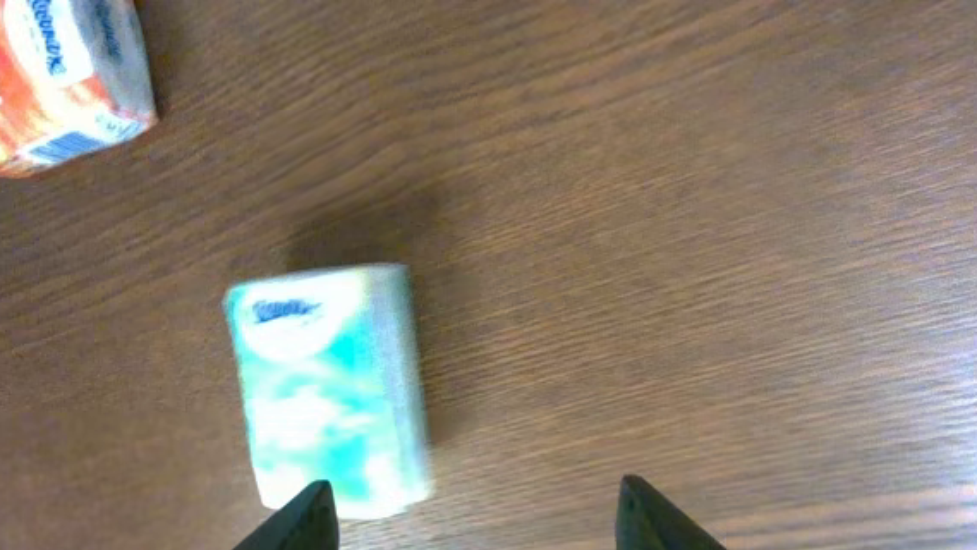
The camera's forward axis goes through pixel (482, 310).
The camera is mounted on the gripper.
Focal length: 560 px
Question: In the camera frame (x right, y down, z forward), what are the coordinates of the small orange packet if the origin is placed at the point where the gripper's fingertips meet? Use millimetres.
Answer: (-144, -104, 87)

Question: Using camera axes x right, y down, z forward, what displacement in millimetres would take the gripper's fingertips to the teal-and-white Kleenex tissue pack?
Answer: (-43, -30, 60)

